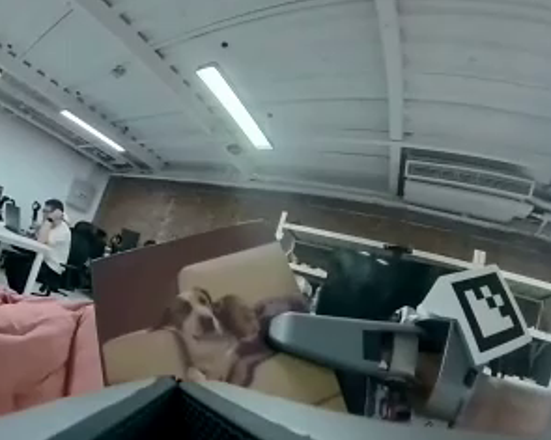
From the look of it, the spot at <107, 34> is 1.98 meters from the camera.
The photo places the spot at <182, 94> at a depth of 2.88 meters.
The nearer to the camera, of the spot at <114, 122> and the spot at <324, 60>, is the spot at <324, 60>.
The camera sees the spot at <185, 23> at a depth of 2.08 meters.
